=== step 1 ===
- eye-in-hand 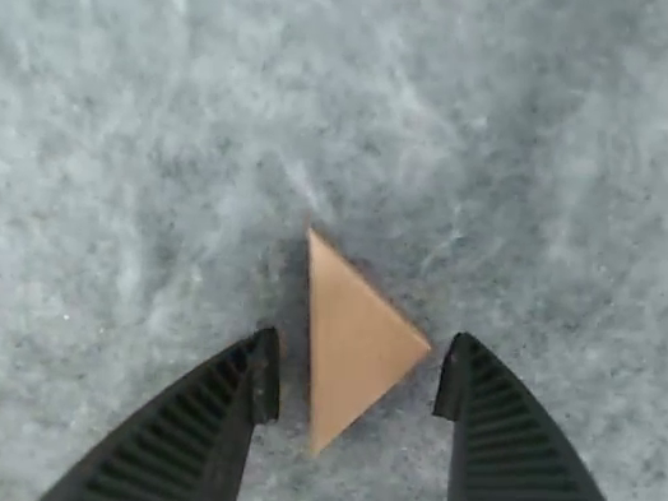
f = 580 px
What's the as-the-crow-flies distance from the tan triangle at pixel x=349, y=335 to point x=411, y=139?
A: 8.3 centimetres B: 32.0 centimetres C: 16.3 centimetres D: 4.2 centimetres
D
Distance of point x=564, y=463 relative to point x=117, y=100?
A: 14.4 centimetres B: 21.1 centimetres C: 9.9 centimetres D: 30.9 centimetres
C
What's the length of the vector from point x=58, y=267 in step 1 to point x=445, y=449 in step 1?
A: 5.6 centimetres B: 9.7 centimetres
B
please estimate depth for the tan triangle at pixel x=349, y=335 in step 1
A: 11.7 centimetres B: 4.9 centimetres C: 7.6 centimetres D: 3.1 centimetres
A
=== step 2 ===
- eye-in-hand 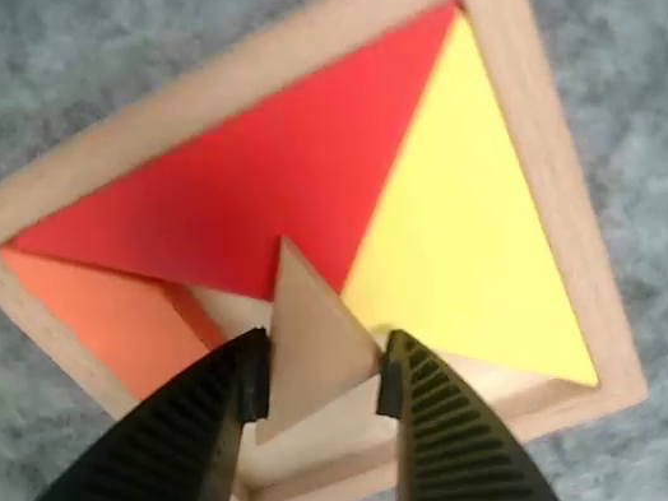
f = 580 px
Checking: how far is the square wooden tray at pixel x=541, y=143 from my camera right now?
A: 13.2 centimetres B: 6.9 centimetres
A
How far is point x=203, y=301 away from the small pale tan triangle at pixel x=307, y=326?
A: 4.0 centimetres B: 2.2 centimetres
A
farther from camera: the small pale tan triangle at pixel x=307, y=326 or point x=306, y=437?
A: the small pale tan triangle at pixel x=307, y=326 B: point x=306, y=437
B
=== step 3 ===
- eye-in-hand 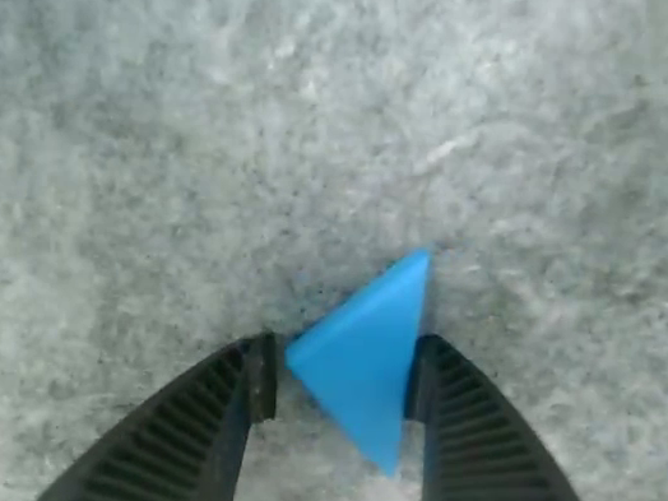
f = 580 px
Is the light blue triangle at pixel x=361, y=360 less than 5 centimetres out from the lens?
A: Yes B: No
B
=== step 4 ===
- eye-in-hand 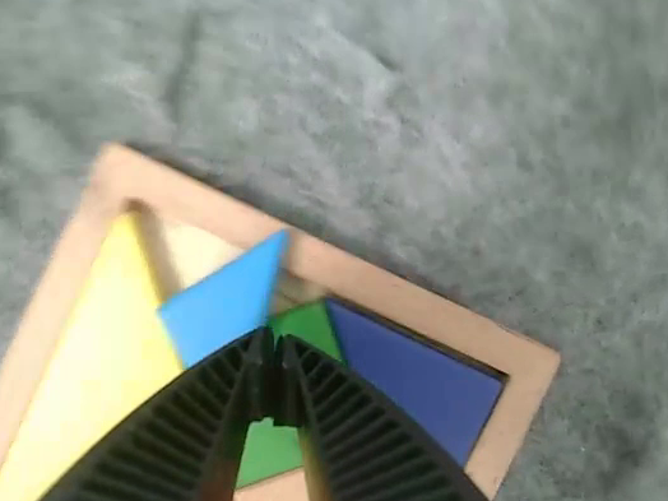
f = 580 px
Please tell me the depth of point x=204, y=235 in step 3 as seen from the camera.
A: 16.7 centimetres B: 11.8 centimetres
B
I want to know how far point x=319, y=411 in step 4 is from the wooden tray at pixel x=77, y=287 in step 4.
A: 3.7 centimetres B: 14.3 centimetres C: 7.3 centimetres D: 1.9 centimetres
C
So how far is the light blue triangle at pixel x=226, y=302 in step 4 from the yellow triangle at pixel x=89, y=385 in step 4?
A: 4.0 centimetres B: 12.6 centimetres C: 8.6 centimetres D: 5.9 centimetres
A
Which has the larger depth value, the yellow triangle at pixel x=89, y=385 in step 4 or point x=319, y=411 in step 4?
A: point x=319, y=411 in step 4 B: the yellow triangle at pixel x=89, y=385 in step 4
B
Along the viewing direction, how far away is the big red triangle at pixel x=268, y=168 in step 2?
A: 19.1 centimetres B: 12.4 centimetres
B
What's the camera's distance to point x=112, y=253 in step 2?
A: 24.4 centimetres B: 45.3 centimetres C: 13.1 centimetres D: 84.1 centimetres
C
